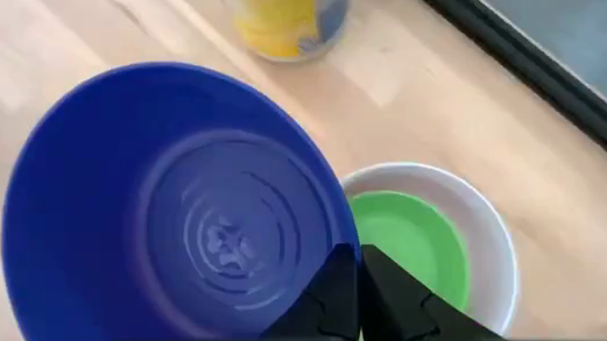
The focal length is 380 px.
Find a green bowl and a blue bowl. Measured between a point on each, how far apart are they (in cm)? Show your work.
Green bowl: at (409, 247), depth ≈ 29.1 cm
Blue bowl: at (175, 212), depth ≈ 15.3 cm
Gap across the image ≈ 13.0 cm
Depth gap = 29.1 − 15.3 = 13.8 cm
Total distance = √(gap across the image² + depth gap²) = √(13.0² + 13.8²) = 19.0 cm
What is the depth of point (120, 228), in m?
0.149
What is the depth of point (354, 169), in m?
0.333
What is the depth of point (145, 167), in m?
0.145
